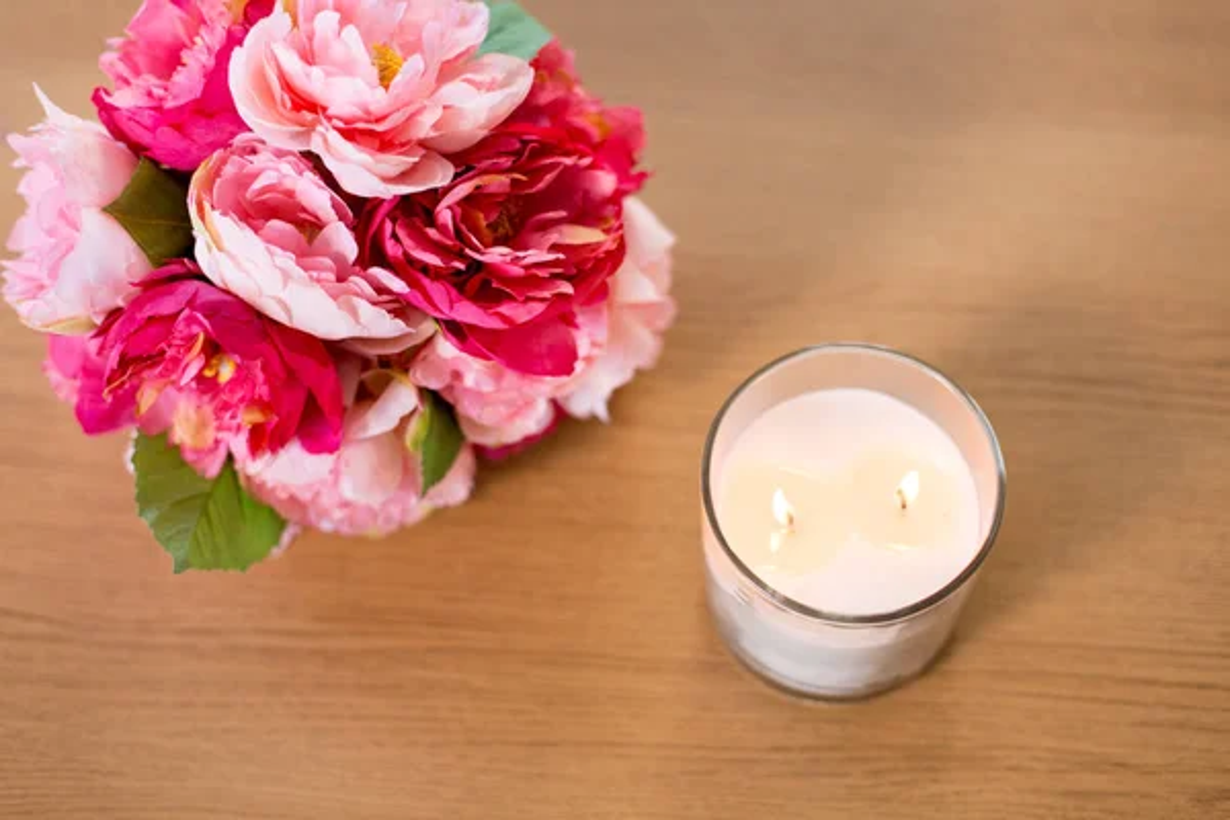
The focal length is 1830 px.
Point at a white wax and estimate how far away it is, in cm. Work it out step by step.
Location: (849, 503)
Opposite edges: (718, 472), (980, 531)
Size in the image = √((980 − 718)² + (531 − 472)²) = 269 px
Actual size ≈ 8.6 cm
Depth = focal length × actual size / size in the image = 1830 × 8.6 / 269 = 58.5 cm
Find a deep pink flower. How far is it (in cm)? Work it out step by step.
Location: (507, 247)
Opposite edges: (406, 300), (618, 187)
Size in the image = √((618 − 406)² + (300 − 187)²) = 240 px
Actual size ≈ 7.1 cm
Depth = focal length × actual size / size in the image = 1830 × 7.1 / 240 = 54.1 cm
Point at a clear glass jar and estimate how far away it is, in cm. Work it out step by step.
Location: (796, 624)
Opposite edges: (812, 693), (882, 349)
Size in the image = √((882 − 812)² + (693 − 349)²) = 351 px
Actual size ≈ 11.0 cm
Depth = focal length × actual size / size in the image = 1830 × 11.0 / 351 = 57.4 cm
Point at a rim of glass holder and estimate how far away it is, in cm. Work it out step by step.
Location: (903, 609)
Opposite edges: (710, 429), (993, 540)
Size in the image = √((993 − 710)² + (540 − 429)²) = 304 px
Actual size ≈ 8.8 cm
Depth = focal length × actual size / size in the image = 1830 × 8.8 / 304 = 53.0 cm
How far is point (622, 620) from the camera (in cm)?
61.4
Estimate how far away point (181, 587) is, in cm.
62.4
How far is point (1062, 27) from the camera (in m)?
0.715
